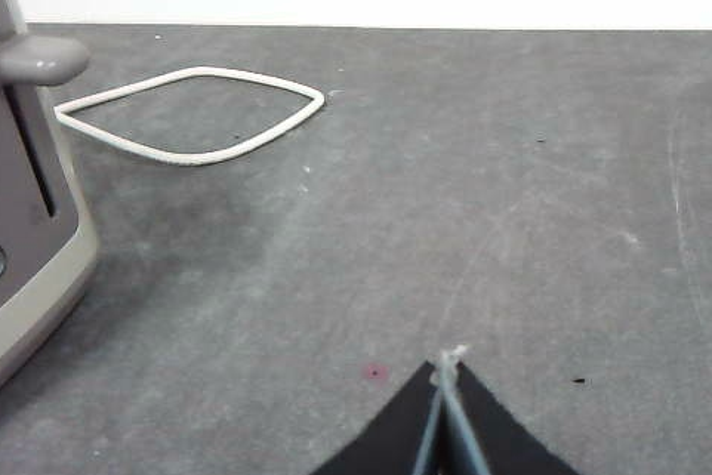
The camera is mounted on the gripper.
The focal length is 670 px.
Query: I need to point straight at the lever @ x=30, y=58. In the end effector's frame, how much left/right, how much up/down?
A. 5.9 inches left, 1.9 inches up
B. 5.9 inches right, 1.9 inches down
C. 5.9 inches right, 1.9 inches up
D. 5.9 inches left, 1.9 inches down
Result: A
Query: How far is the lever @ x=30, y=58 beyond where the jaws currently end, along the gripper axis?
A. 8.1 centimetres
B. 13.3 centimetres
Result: B
